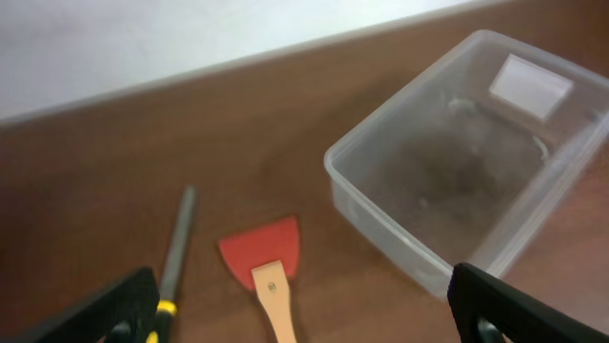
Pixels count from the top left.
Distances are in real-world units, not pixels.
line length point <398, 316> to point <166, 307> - 25 cm
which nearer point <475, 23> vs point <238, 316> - Point <238, 316>
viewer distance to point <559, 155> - 41 cm
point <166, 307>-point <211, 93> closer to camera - Point <166, 307>
